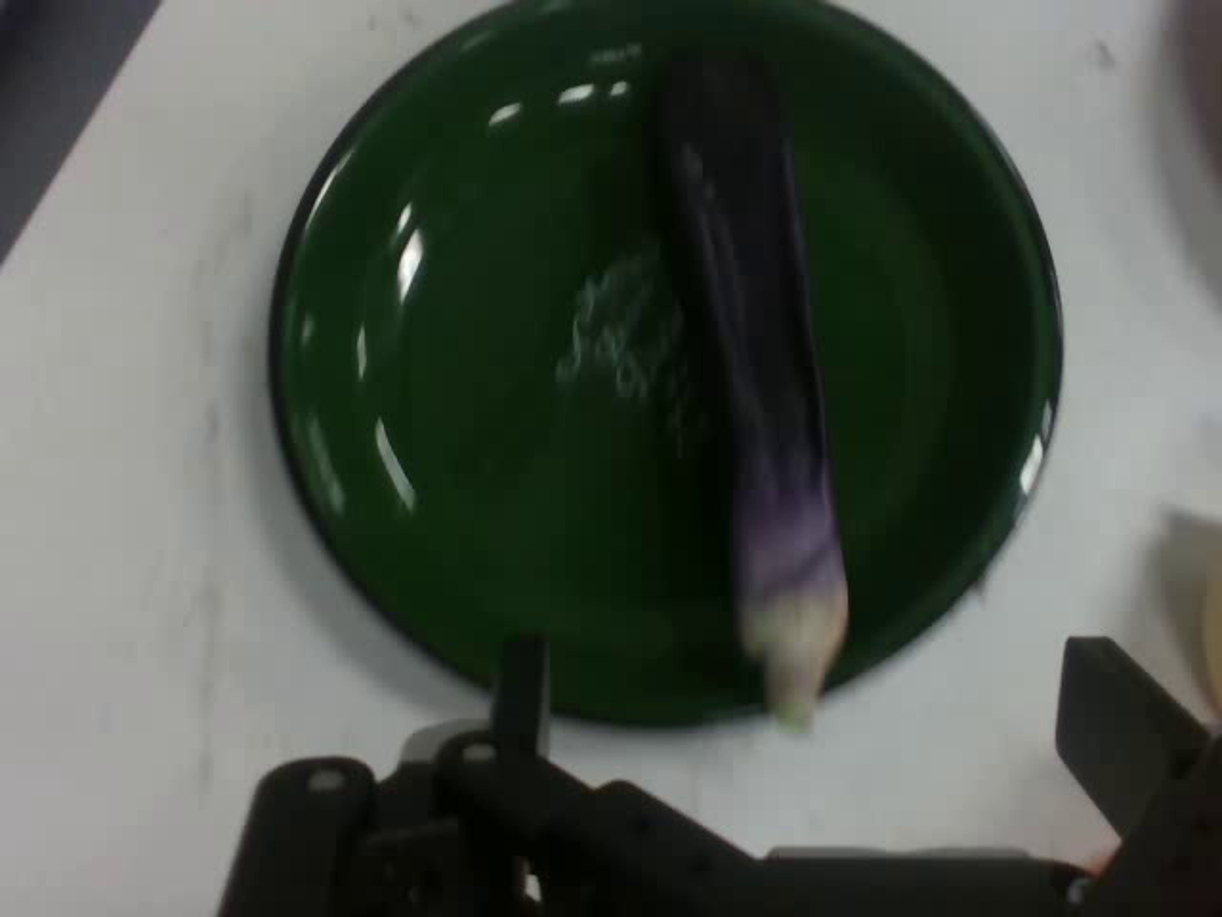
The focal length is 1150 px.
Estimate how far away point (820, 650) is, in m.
0.298
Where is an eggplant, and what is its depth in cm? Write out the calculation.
Position in the image: (753, 384)
Opposite edges: (711, 57), (806, 723)
Span in pixels = √((806 - 711)² + (723 - 57)²) = 673 px
Physical span ≈ 19.4 cm
Depth = focal length × physical span / span in pixels = 1150 × 19.4 / 673 = 33.2 cm
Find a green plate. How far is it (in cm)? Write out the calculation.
Position in the image: (384, 497)
Opposite edges: (270, 363), (1060, 363)
Span in pixels = 1060 - 270 = 790 px
Physical span ≈ 22.3 cm
Depth = focal length × physical span / span in pixels = 1150 × 22.3 / 790 = 32.5 cm
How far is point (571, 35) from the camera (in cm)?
36.3
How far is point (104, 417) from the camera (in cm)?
35.9
